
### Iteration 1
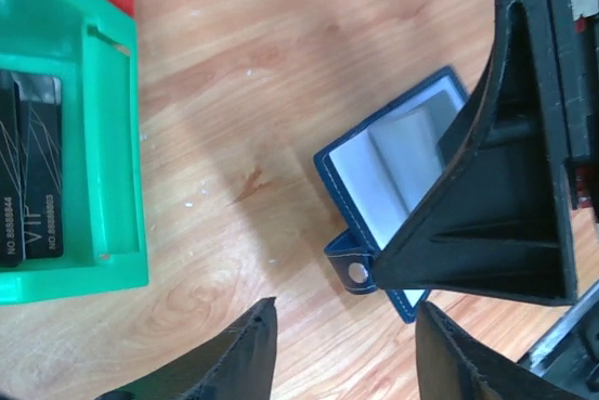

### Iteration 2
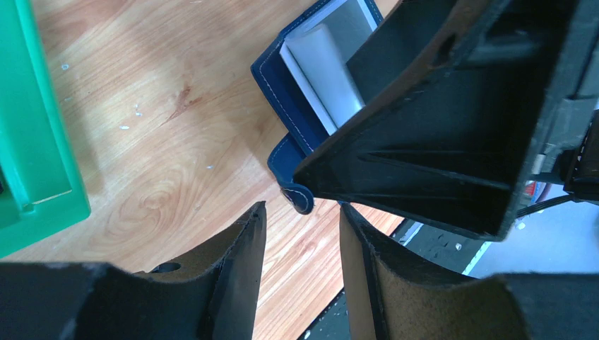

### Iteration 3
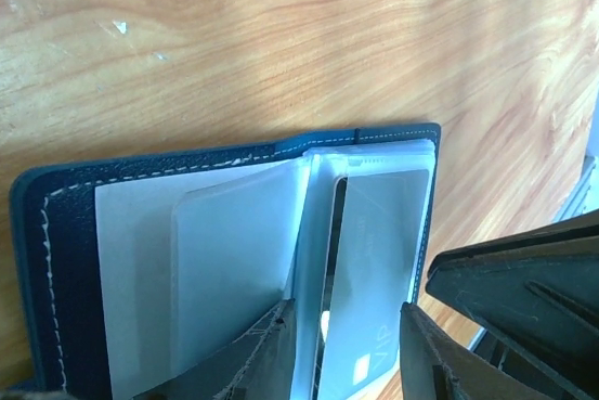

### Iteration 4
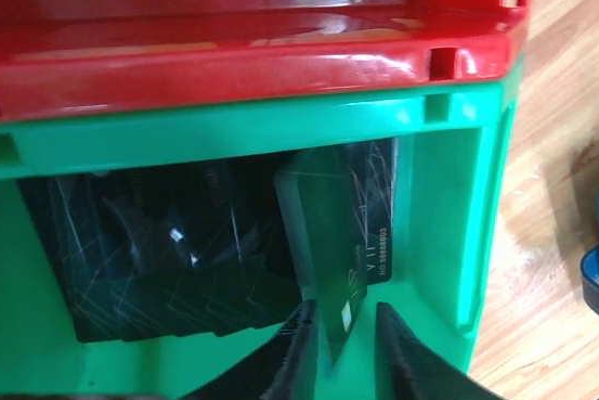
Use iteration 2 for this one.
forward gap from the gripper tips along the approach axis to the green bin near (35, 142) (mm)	10
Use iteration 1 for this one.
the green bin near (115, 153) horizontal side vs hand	left
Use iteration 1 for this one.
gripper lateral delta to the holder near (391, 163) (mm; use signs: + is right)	+24
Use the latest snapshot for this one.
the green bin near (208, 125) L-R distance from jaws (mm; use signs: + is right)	-26
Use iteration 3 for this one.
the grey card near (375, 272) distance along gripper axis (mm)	19
